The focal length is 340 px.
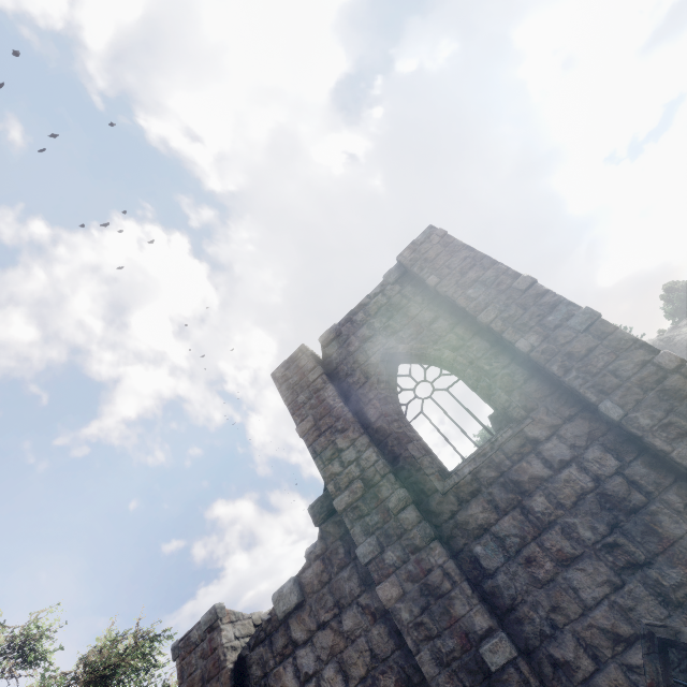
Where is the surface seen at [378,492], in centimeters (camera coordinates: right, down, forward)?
(66, 282, 651)

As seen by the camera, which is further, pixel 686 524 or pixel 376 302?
pixel 376 302

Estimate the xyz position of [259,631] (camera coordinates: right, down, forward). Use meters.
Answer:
(-1.66, 5.69, 6.78)

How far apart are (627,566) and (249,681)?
6.76 meters

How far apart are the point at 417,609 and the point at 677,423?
4725 mm

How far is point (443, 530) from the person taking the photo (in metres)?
5.96

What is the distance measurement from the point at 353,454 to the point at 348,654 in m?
3.24

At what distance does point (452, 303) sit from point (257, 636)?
26.2 ft

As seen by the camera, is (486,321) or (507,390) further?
(486,321)

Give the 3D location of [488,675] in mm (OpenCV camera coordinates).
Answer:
(1962, 4481, 4633)

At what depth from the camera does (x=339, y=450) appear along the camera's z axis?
24.1 feet

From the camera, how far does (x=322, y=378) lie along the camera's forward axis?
28.0 ft

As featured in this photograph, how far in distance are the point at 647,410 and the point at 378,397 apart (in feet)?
15.2

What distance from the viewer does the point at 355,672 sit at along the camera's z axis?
223 inches

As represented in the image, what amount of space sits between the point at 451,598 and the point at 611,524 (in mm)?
2576

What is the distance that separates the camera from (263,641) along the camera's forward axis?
6.65m

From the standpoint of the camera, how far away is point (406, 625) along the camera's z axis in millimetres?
5328

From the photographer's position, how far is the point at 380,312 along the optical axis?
900 centimetres

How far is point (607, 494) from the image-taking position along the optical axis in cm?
515

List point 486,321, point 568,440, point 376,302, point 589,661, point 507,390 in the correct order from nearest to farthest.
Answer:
point 589,661
point 568,440
point 507,390
point 486,321
point 376,302

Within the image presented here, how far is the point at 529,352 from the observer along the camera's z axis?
20.8ft

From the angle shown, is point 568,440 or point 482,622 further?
point 568,440

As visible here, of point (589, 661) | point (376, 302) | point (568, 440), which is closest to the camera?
point (589, 661)
